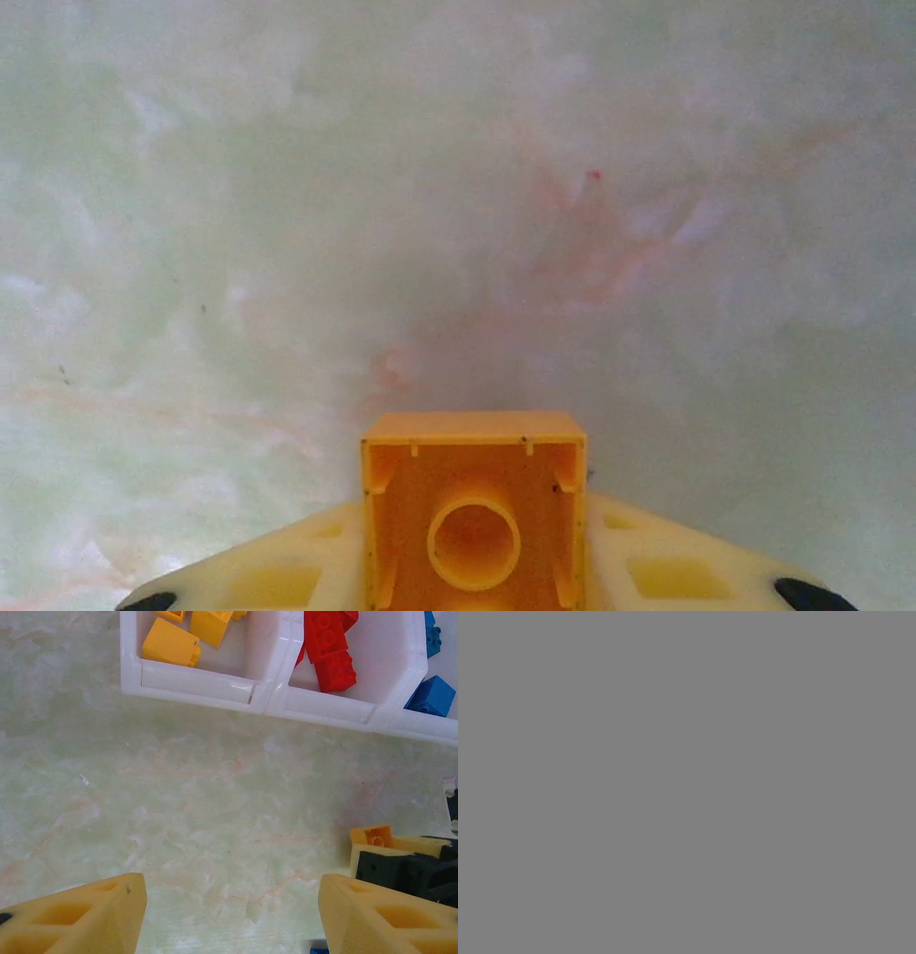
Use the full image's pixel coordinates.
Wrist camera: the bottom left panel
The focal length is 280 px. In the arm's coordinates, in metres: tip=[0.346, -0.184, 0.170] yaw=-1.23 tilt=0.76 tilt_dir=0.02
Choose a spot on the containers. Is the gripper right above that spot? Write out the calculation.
Containers: at (207, 686)
Going straight down, the gripper lands at: (179, 851)
Error right in the picture ≈ 0.011 m
Error up in the picture ≈ 0.132 m
Picture right, in the arm's axes = (cos(yaw), sin(yaw)) = (cos(-1.23), sin(-1.23)) = (0.334, -0.942)
Picture up, in the arm's axes = (-sin(yaw), cos(yaw)) = (0.942, 0.334)
Move = error right × picture right + error up × picture up = 0.011 × (0.334, -0.942) + 0.132 × (0.942, 0.334) = (0.128, 0.034) m
Target = tip + move = (0.346, -0.184) + (0.128, 0.034) = (0.474, -0.150) m
Length of the move = √(0.128² + 0.034²) = 0.132 m
Lined up (within 0.02 m)? 0.132 ≥ 0.02, so no
